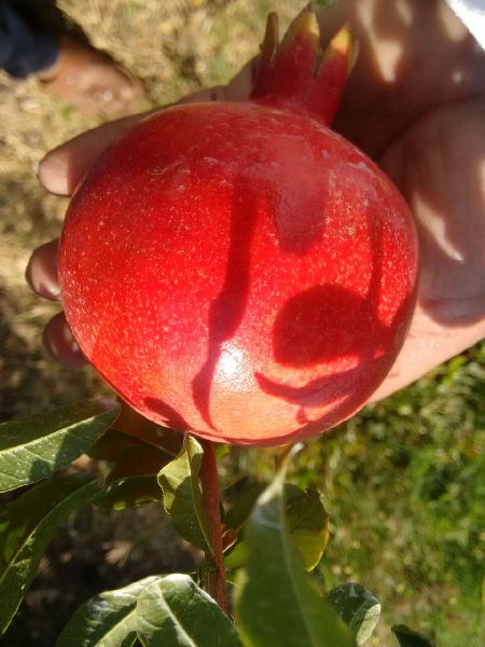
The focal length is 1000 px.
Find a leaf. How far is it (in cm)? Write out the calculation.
Position in the image: (185, 494)
Endpoints: (185, 435), (194, 545)
Size in the image = sqrt((194 - 185)**2 + (545 - 435)**2) = 110 px
True size ~ 2.7 cm
Distance from the camera = focal length * true size / size in the image = 1000 * 2.7 / 110 = 24.5 cm
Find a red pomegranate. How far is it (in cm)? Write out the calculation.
Position in the image: (244, 259)
Endpoints: (195, 434), (312, 13)
Size in the image = sqrt((312 - 195)**2 + (434 - 13)**2) = 437 px
True size ~ 10.8 cm
Distance from the camera = focal length * true size / size in the image = 1000 * 10.8 / 437 = 24.7 cm
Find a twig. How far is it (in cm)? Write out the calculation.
Position in the image: (213, 524)
Endpoints: (207, 440), (226, 613)
Size in the image = sqrt((226 - 207)**2 + (613 - 440)**2) = 174 px
True size ~ 4.7 cm
Distance from the camera = focal length * true size / size in the image = 1000 * 4.7 / 174 = 27.0 cm
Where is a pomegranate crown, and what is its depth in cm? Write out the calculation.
Position in the image: (304, 67)
Endpoints: (296, 16), (318, 120)
Size in the image = sqrt((318 - 296)**2 + (120 - 16)**2) = 106 px
True size ~ 3.1 cm
Distance from the camera = focal length * true size / size in the image = 1000 * 3.1 / 106 = 29.2 cm
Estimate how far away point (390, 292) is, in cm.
25.5
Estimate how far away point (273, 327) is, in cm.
24.0
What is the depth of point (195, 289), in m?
0.238
